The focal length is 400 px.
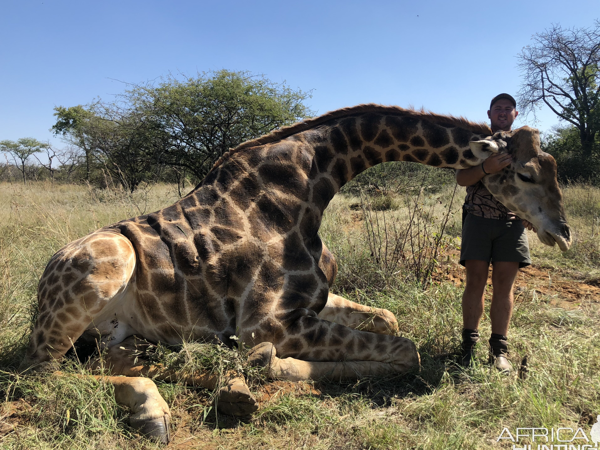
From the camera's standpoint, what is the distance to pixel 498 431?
95.4 inches

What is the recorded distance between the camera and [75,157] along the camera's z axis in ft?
75.7

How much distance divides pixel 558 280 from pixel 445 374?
319 cm

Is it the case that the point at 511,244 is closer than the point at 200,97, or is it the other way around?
the point at 511,244

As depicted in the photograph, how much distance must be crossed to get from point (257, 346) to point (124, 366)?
1047mm

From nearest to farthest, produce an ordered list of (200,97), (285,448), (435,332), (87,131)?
(285,448) < (435,332) < (200,97) < (87,131)

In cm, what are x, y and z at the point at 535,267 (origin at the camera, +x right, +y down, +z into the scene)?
(339, 62, 574)

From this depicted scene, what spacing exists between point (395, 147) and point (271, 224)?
127 cm

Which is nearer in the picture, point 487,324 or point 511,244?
point 511,244

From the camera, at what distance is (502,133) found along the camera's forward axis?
3.23 metres

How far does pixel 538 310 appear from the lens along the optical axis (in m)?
4.06

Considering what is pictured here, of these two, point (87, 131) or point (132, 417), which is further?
point (87, 131)

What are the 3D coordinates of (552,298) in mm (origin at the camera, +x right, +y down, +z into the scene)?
(2856, 831, 4512)

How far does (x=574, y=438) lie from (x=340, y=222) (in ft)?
16.6

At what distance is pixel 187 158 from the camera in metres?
14.5

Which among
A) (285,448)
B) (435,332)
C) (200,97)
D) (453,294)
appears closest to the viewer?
(285,448)

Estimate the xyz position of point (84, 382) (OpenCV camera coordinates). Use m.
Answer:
(-1.49, 1.09, 2.81)

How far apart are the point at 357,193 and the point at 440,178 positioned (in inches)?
85.5

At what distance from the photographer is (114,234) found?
3.24m

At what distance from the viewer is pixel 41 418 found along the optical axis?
8.59 ft

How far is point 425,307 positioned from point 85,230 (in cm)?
522

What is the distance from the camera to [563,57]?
20.2 m

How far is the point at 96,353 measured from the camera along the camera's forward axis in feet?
10.7
